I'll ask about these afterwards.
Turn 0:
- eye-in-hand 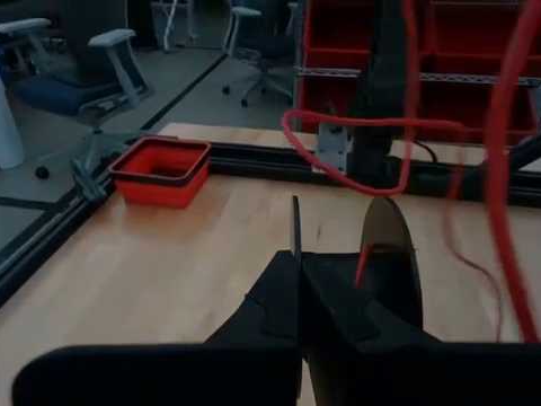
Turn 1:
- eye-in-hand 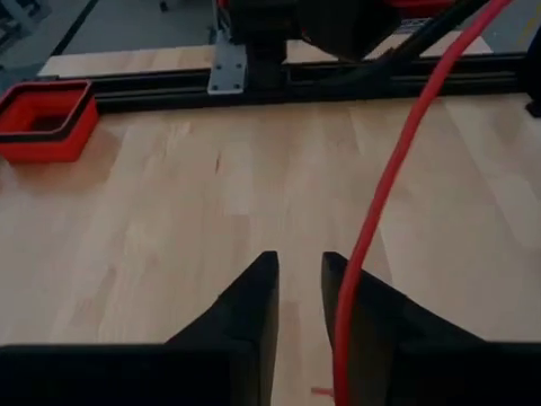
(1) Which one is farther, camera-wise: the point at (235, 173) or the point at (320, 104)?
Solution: The point at (320, 104)
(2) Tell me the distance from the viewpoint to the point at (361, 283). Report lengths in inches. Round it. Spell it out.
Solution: Three inches
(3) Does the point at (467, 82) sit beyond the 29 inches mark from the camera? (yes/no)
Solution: No
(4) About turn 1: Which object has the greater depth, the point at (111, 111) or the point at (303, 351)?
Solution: The point at (111, 111)
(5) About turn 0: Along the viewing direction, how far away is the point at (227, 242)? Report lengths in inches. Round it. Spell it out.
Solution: Seventeen inches
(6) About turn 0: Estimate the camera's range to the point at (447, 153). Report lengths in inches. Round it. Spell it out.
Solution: Twenty-four inches
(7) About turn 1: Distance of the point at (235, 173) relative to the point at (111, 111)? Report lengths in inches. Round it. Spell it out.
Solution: Nine inches
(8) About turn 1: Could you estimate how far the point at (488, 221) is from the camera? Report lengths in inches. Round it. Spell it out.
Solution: Fourteen inches
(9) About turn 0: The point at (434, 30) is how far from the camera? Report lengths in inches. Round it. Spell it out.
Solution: Sixty-five inches
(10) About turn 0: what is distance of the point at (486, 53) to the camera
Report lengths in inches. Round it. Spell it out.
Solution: Sixty-five inches
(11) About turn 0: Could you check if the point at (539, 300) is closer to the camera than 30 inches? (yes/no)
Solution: Yes
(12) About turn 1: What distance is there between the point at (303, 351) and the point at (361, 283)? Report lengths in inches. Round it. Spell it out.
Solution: Nine inches
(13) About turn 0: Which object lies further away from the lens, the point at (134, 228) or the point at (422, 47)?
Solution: The point at (422, 47)
